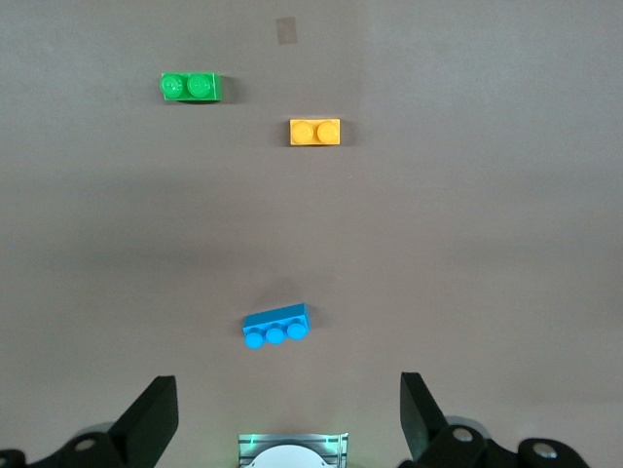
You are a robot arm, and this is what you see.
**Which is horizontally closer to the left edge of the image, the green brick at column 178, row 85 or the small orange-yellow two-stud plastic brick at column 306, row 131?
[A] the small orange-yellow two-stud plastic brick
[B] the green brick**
B

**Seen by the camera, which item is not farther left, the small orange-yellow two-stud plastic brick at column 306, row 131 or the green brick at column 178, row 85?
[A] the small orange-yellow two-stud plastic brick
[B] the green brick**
A

